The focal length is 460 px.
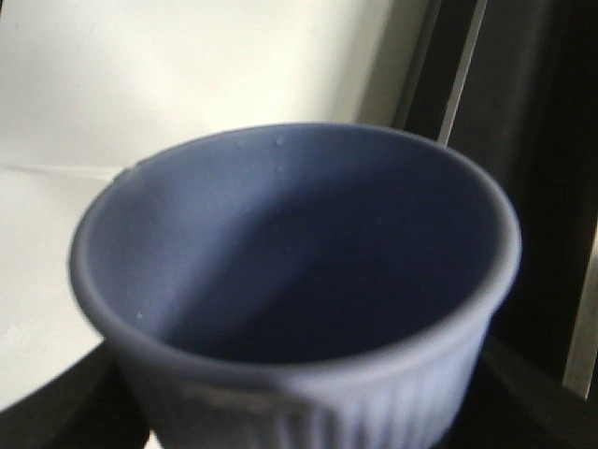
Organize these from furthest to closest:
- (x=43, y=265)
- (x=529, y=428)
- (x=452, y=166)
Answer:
(x=43, y=265), (x=452, y=166), (x=529, y=428)

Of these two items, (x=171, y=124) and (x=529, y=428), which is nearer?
(x=529, y=428)

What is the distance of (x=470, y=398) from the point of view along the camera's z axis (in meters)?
0.09

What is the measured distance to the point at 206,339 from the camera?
13.1cm

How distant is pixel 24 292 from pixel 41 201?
2.42 inches

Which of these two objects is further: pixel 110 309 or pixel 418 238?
pixel 418 238

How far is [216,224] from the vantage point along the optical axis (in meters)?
0.12

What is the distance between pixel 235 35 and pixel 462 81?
166mm

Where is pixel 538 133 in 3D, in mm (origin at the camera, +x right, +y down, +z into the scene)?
(164, -54, 314)

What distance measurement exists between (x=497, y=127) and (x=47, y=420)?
12.36 inches

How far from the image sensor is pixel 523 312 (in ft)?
0.96

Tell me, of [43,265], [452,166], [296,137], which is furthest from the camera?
[43,265]

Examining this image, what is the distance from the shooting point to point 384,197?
116 mm

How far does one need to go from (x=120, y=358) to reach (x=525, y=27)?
35.0cm

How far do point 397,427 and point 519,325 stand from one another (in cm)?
25.8

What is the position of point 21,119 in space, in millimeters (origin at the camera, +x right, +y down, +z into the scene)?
(-188, -65, 319)

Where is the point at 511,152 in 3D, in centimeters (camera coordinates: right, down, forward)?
(14.6, -4.1, 31.3)

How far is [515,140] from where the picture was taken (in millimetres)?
314

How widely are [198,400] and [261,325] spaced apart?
0.261 feet

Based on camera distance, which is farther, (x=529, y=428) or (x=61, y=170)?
(x=61, y=170)

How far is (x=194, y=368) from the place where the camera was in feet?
0.20

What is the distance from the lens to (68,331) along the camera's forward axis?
309 mm

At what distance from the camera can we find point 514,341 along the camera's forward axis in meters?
0.29
